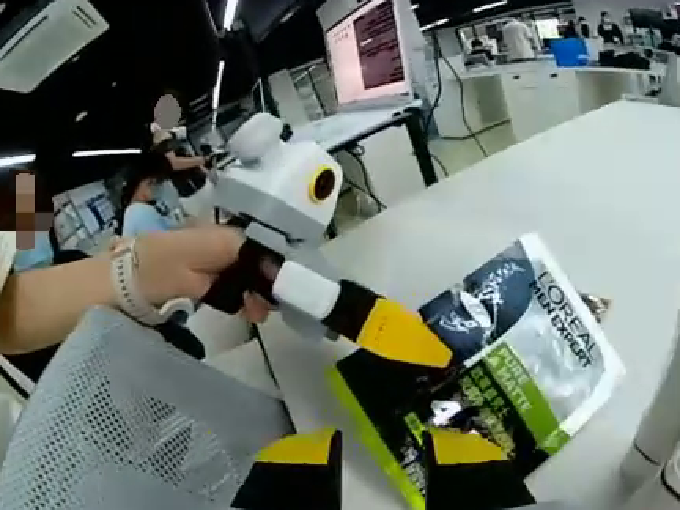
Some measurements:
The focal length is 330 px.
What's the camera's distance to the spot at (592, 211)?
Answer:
11.8in
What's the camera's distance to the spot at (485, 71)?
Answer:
103.1in
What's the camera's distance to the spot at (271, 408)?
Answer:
10.0in
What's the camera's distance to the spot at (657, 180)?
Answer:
11.5in
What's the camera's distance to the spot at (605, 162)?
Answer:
15.2in
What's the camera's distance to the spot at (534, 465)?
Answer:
4.9in
